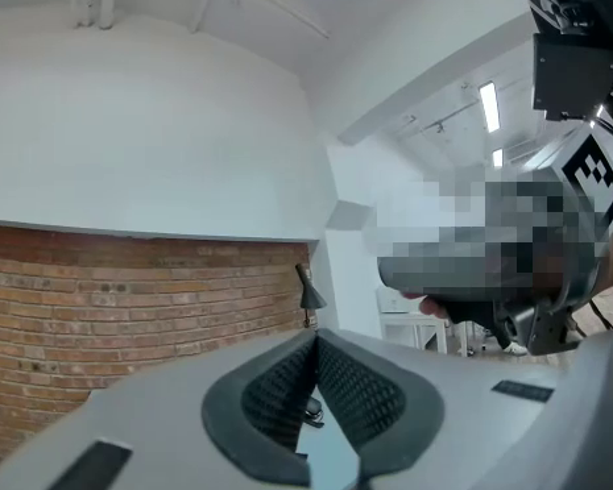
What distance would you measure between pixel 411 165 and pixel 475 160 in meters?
2.18

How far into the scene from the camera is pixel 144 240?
2.620 ft

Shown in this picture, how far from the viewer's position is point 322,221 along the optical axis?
1.28 metres

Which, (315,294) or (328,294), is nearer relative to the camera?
(315,294)

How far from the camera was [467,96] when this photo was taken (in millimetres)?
1829

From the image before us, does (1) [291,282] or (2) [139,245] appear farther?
(1) [291,282]

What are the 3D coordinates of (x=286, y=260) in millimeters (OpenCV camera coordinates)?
(-127, 98, 1269)

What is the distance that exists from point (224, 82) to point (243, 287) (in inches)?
52.45

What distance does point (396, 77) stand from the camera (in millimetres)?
972

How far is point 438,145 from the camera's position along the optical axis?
2.89m

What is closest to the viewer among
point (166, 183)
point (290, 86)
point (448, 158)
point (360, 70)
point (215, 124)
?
point (166, 183)

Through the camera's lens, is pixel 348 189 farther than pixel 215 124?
Yes

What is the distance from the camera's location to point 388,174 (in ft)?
6.87

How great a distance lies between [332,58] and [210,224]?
180.5 centimetres

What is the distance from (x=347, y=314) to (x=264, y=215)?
0.80m

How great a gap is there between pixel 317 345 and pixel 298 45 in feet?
7.34

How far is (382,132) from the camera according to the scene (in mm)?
2364

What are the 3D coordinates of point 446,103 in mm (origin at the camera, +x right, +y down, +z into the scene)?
(1937, -1941, 1999)

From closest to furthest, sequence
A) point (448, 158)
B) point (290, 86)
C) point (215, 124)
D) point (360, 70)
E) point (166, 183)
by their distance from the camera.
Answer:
point (166, 183), point (215, 124), point (360, 70), point (290, 86), point (448, 158)

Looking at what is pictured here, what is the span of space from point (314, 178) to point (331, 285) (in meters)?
0.73

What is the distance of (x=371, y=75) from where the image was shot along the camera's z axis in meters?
1.10

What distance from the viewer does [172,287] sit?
0.84 meters

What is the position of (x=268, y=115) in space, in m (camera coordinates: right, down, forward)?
(-0.273, -0.899, 1.207)
